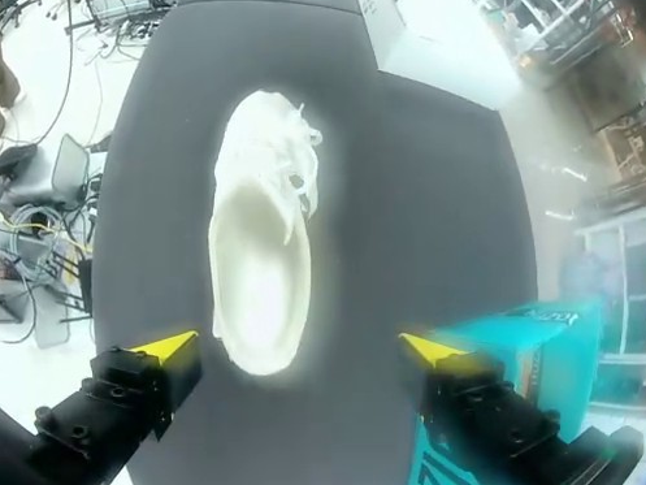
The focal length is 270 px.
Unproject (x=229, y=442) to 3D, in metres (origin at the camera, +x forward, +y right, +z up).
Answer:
(0.244, -0.104, -0.236)

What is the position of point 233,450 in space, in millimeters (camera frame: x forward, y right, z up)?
(243, -100, -248)

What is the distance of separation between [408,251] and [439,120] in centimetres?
24.0

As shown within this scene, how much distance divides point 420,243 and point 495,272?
16.2 cm

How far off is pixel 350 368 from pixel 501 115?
582 millimetres

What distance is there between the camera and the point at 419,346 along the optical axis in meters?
0.089

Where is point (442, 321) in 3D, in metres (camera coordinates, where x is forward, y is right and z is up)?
(0.336, 0.163, -0.107)

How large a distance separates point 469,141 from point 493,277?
23.5cm

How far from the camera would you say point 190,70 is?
305 mm

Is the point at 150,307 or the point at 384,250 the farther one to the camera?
the point at 384,250

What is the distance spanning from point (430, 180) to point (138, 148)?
1.306 feet

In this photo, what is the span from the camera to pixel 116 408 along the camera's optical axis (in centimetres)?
4.7

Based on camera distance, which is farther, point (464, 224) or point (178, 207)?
point (464, 224)

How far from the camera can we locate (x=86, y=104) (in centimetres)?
90.6

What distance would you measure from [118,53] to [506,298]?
2.012 m

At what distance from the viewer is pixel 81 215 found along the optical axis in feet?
2.452

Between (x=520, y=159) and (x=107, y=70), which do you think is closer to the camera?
(x=520, y=159)

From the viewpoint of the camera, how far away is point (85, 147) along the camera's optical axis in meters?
0.848

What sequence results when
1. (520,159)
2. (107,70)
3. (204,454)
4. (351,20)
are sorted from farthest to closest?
(107,70)
(520,159)
(351,20)
(204,454)

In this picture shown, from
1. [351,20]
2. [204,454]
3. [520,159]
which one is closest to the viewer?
[204,454]

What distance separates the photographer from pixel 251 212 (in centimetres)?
19.7

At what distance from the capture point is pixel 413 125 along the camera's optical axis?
1.246ft

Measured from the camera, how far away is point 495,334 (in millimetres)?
247
